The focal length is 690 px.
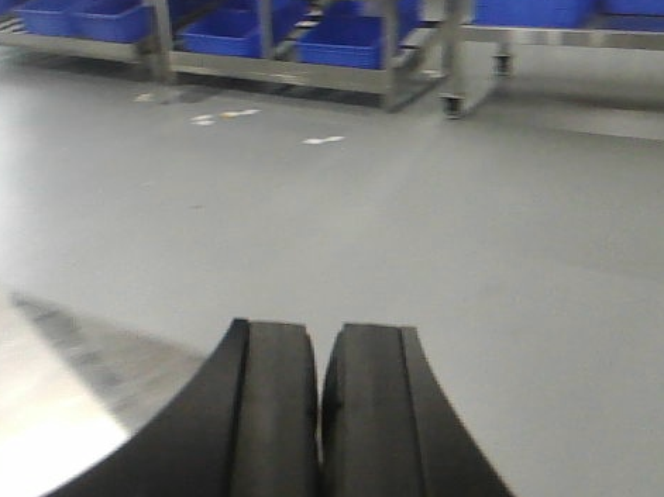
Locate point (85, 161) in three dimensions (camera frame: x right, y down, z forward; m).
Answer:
(-0.925, -0.330, 2.603)

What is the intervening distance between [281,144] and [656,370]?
5.203 ft

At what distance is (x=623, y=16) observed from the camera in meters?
2.75

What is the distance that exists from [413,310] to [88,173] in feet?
4.57

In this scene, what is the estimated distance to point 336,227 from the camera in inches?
82.08

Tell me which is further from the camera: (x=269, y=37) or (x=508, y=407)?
(x=269, y=37)

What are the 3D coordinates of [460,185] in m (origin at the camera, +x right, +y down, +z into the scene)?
(0.422, -0.209, 2.305)

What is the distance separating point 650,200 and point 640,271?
0.42 meters

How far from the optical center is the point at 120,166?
2.55 m

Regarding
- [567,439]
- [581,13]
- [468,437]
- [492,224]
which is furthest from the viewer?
[581,13]

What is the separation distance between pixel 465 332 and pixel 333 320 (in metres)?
0.31

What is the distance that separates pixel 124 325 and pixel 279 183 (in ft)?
2.81

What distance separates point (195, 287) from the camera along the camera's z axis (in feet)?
6.00

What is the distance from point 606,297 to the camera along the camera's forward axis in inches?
68.37

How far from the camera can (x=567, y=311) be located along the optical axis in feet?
5.56

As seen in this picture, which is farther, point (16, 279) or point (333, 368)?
point (16, 279)

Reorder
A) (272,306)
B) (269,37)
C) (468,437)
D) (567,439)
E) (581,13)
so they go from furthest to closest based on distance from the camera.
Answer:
(269,37)
(581,13)
(272,306)
(567,439)
(468,437)

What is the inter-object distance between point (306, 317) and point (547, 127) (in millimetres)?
1467

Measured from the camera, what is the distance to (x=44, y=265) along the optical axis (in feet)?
6.40

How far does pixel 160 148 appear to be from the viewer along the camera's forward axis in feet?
8.82

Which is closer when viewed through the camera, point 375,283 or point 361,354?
point 361,354

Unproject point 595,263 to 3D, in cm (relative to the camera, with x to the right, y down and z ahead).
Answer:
(68.7, 3.8, 186.7)

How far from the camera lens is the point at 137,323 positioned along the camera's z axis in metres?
1.70
